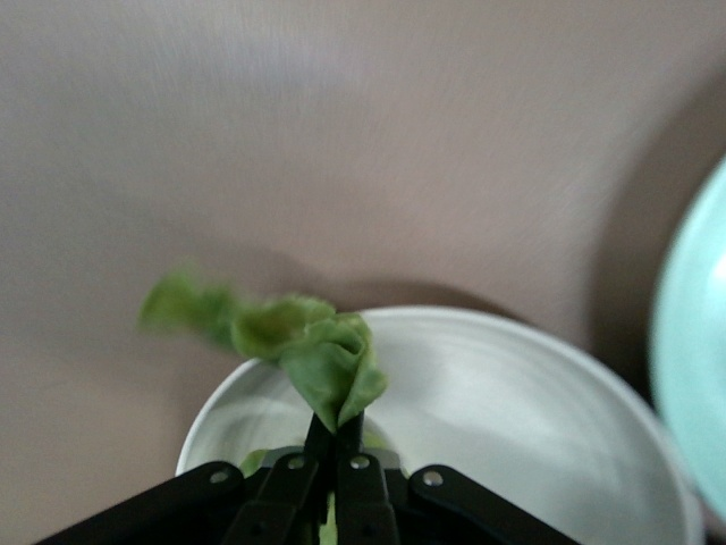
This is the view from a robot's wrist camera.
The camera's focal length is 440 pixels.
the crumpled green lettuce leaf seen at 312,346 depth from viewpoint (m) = 0.150
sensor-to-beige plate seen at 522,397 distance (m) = 0.166
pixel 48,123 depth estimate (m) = 0.173
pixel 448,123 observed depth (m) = 0.155
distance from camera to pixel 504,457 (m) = 0.176
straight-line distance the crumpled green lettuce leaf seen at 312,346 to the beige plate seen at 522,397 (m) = 0.082
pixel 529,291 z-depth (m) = 0.165
